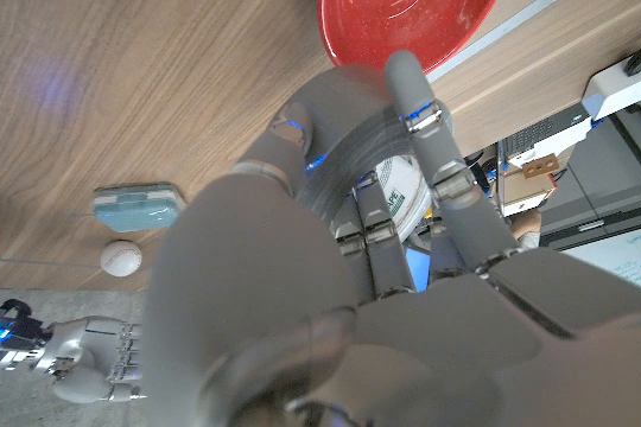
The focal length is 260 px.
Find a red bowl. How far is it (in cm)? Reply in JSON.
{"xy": [404, 27], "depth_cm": 27.8}
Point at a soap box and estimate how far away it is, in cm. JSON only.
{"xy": [140, 204], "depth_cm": 42.1}
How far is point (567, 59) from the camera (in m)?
0.39
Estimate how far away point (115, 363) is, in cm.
42.4
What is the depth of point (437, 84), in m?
0.38
